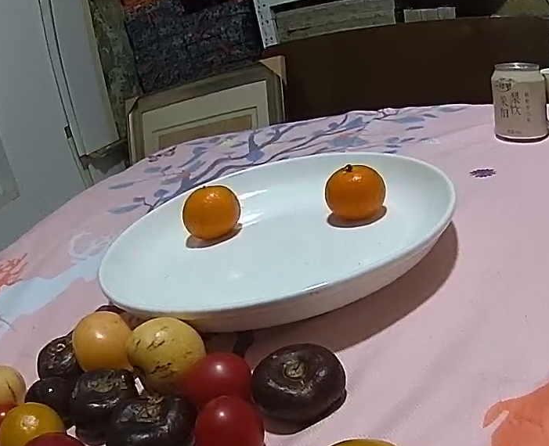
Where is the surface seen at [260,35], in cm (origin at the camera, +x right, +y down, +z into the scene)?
(-6.3, -65.5, 159.0)

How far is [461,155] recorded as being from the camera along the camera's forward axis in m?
0.497

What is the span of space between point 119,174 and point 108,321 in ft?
1.869

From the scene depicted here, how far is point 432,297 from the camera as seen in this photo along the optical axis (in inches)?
10.22

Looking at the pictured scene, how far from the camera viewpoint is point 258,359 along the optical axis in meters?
0.246

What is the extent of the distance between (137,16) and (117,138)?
510 millimetres

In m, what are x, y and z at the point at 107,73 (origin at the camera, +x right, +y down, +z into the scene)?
(-0.663, -0.620, 1.787)

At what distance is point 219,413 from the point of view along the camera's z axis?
0.582ft

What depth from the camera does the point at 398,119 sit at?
26.87 inches

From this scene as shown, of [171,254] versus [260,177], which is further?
[260,177]

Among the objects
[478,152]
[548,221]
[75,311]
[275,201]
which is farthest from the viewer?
[478,152]

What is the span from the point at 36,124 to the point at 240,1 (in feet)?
2.673

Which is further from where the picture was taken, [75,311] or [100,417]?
[75,311]

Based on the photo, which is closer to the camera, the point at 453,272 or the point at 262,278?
the point at 453,272

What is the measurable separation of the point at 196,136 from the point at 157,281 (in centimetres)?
139.2

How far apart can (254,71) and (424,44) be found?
21.61 inches

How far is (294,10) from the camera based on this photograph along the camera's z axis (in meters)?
1.521

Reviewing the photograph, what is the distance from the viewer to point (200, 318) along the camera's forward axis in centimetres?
23.9

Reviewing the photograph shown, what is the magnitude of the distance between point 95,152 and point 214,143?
1090 millimetres

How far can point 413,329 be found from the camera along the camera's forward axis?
238 millimetres

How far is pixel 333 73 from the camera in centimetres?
148.5

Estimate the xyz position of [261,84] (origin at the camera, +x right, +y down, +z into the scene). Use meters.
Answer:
(-0.049, -0.457, 1.546)

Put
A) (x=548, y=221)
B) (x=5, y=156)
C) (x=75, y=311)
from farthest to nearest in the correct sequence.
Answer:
1. (x=5, y=156)
2. (x=75, y=311)
3. (x=548, y=221)
